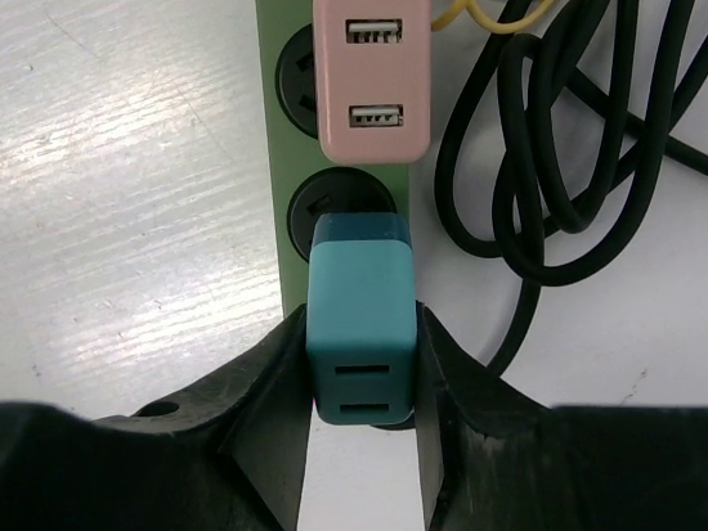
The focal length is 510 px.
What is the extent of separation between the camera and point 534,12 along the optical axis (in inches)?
6.60

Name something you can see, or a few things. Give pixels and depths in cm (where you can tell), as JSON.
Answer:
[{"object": "green power strip", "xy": [269, 104], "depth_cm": 15.5}, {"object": "pink USB plug", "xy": [372, 72], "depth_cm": 11.1}, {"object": "teal plug", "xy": [362, 329], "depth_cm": 12.1}, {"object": "black cable", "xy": [541, 143]}]

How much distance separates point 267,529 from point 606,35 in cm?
19.1

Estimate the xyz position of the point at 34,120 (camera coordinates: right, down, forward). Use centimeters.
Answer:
(-11.4, -5.2, 18.4)

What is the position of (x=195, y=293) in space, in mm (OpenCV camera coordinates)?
(-63, 11, 205)

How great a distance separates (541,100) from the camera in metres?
0.155

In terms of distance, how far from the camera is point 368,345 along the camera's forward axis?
0.394 ft

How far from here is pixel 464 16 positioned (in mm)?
176

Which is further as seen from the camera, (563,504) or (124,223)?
(124,223)

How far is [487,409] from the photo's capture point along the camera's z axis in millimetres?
75

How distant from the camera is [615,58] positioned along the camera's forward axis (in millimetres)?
175

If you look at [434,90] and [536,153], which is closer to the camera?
[536,153]

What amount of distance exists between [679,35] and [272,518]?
0.187 metres

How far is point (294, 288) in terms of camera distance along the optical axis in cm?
17.3

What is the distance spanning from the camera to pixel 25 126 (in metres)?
0.184

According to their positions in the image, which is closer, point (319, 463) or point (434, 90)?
point (434, 90)

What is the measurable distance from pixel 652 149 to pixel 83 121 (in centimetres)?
19.9

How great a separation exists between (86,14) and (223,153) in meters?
0.063
